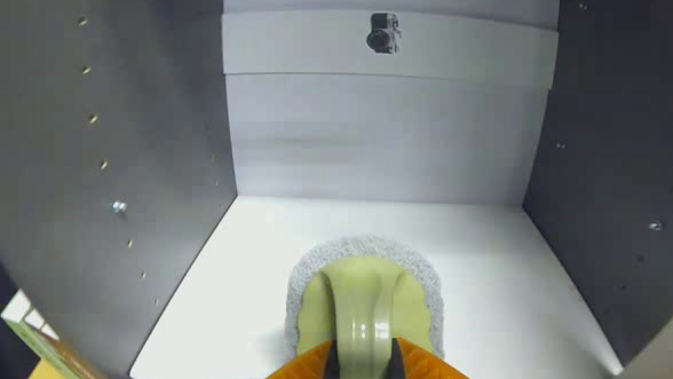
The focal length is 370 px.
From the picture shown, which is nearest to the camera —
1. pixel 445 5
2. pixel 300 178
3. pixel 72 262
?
pixel 72 262

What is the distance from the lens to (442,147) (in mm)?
394

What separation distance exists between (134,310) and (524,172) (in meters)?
0.42

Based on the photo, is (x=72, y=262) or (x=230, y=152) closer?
(x=72, y=262)

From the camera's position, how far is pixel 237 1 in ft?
1.06

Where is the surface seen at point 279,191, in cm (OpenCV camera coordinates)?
(-6.7, 0.3, 43.9)

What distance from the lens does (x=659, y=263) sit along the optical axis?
7.14 inches

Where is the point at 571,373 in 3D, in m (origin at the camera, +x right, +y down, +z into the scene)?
(0.175, 0.163, 0.211)

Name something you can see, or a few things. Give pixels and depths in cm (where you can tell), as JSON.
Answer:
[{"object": "white floor panel", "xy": [517, 301], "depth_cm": 28.7}, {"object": "cabinet side walls", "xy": [82, 142]}, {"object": "pale green plastic brush handle", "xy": [363, 325]}, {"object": "back wall", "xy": [380, 131], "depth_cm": 39.0}]

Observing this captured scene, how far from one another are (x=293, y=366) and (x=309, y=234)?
0.26 m

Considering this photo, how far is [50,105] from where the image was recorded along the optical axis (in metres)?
0.15

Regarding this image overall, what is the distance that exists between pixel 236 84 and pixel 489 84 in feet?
0.86

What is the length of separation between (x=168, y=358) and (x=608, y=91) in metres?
0.42

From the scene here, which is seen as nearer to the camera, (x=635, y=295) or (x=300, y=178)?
(x=635, y=295)

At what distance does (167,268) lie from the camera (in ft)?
0.94

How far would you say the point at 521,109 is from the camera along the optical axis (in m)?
0.36

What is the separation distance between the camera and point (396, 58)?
1.128ft

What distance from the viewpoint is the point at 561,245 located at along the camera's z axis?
324 mm
